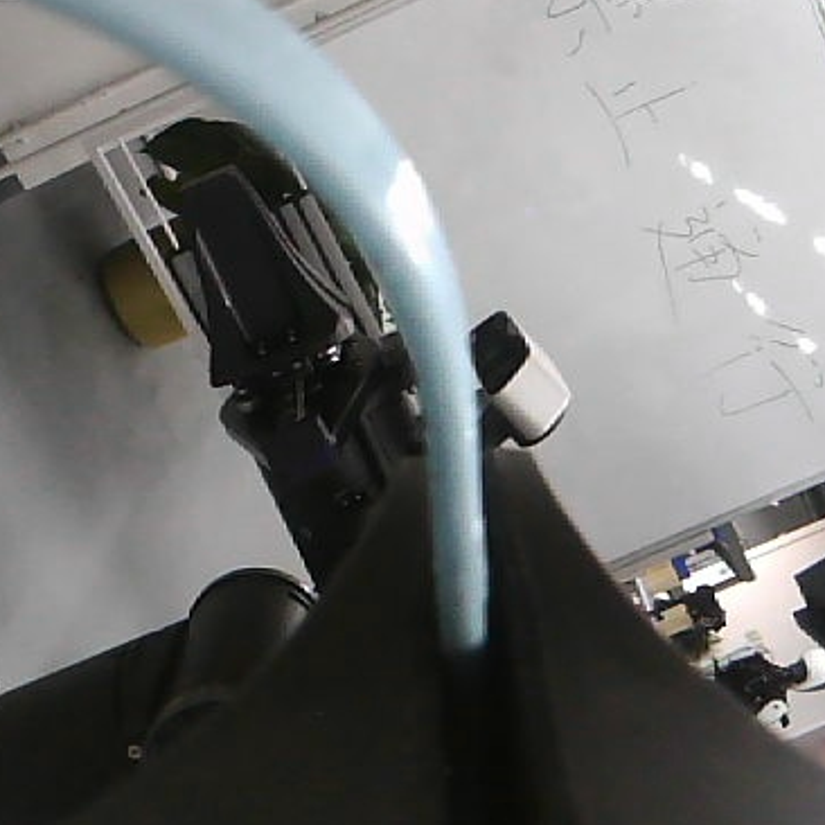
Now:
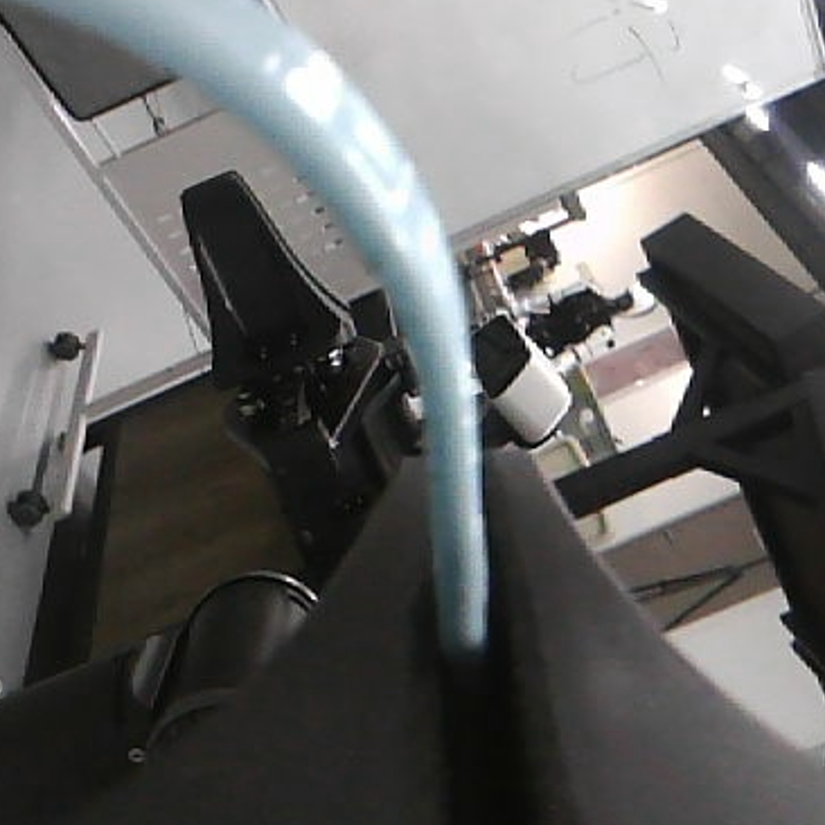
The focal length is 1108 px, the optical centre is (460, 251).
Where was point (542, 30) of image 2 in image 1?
[688, 364]
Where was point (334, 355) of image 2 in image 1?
moved
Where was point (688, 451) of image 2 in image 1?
out of view
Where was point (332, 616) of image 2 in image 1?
on the gripper
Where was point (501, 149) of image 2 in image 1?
[651, 478]
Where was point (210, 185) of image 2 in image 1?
moved
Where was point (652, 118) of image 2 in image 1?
[801, 452]
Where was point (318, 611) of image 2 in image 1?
on the gripper
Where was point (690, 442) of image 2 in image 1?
out of view
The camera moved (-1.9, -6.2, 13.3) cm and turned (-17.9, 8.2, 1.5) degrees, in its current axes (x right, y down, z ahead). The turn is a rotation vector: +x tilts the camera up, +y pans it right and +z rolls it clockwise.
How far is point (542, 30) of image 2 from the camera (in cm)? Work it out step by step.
Match in image 1: (688, 364)
Lens distortion: small
With the camera's turn undone = (688, 364) rotated by (17.9, -8.2, -1.5) degrees = (526, 11)
Disparity in y = 11 - 30 = -19 px
Pixels from centre = 11 - 251 = -240 px
Depth = (focal length * move down - pixels from centre * move ahead) / disparity = (1108 * (-6.2) - (-240) * 13.3) / (-19) = (-6869.6 - (-3192)) / (-19) = -3677.6 / (-19) = 193.6 cm
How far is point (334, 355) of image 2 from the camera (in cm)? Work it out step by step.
Match in image 1: it moved, so can't triangulate
Depth ≈ 42.0 cm
